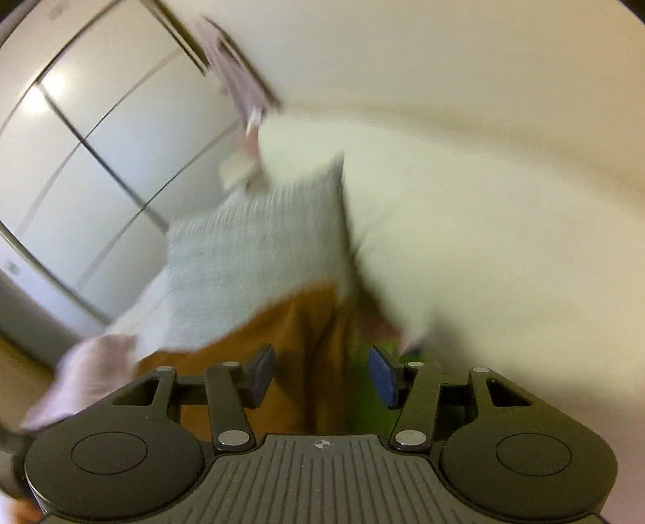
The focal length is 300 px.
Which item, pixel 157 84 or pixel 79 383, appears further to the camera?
pixel 157 84

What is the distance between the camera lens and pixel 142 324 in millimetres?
809

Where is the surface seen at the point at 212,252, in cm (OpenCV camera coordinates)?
(-16.6, -4.3, 48.2)

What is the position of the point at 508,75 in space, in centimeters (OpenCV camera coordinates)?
(17.3, -17.8, 17.5)

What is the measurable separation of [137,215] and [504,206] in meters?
2.124

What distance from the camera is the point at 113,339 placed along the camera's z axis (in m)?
0.801

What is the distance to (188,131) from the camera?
1673 millimetres

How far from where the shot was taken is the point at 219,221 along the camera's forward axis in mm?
481

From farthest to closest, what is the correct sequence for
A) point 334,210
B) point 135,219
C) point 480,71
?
1. point 135,219
2. point 334,210
3. point 480,71

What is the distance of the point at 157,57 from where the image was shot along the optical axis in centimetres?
131.7

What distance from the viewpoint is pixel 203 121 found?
1676 millimetres

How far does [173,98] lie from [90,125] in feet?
1.965

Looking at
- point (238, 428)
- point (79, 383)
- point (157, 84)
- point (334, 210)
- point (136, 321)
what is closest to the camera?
point (238, 428)

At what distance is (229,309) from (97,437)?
429 mm

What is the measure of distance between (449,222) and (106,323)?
2546mm

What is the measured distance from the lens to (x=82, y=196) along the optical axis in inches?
60.73

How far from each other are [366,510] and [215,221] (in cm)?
49.8

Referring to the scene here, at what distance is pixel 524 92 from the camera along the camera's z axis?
17.1cm

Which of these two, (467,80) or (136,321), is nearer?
(467,80)

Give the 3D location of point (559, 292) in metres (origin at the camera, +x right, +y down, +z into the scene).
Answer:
(0.176, 0.010, 0.158)

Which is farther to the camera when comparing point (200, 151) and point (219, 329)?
point (200, 151)

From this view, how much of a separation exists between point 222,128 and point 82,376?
5.565 ft

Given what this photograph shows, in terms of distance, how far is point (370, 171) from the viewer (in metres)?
0.371
